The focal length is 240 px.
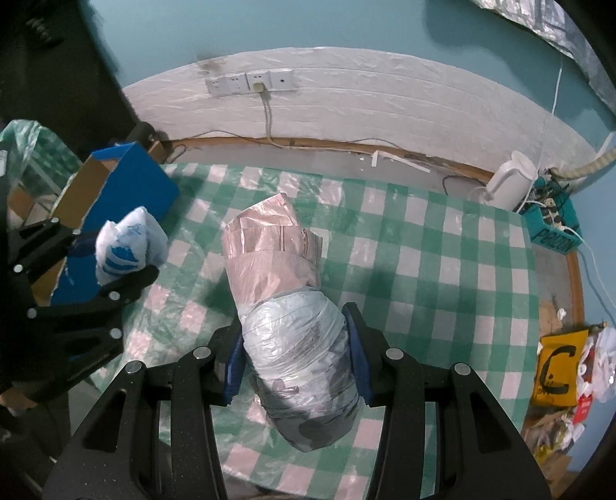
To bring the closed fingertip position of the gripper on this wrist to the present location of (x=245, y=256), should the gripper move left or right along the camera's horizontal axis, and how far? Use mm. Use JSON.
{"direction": "left", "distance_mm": 24}

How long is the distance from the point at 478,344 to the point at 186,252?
39.8 cm

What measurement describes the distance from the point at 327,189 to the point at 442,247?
0.566 ft

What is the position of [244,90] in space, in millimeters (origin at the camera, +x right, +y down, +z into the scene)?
(-192, -571, 703)

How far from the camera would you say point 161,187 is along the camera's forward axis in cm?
29.3

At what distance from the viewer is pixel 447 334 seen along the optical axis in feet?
0.75

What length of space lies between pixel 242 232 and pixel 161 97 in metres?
1.09

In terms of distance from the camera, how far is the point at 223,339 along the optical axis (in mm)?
89

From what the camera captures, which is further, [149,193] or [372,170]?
[372,170]

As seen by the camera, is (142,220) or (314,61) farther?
(314,61)

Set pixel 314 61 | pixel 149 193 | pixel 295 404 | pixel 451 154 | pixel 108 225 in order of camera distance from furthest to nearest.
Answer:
pixel 451 154 → pixel 314 61 → pixel 149 193 → pixel 108 225 → pixel 295 404

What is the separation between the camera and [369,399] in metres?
0.06

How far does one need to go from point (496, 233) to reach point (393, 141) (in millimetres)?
639

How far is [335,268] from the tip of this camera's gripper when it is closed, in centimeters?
15.8

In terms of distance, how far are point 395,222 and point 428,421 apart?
0.825 feet

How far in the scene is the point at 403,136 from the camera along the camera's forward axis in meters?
0.73

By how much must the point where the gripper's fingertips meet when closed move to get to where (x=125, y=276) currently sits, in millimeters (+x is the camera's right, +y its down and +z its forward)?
(-119, -18, 1)

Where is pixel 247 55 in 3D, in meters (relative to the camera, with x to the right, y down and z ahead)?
(-0.164, -0.627, 0.566)

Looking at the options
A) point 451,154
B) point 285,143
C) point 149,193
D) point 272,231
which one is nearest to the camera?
point 272,231

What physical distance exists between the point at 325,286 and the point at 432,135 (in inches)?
29.42

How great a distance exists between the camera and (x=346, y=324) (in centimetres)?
10.3

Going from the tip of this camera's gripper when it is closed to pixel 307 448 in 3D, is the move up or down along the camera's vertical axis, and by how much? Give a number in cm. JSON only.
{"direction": "down", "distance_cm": 5.7}

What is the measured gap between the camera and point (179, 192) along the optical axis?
1.085 ft

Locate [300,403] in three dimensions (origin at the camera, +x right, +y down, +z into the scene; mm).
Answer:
(1, 61, 80)

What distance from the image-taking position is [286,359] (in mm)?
83

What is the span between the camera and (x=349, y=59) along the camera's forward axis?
0.52m

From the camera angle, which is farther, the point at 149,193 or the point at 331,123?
the point at 331,123
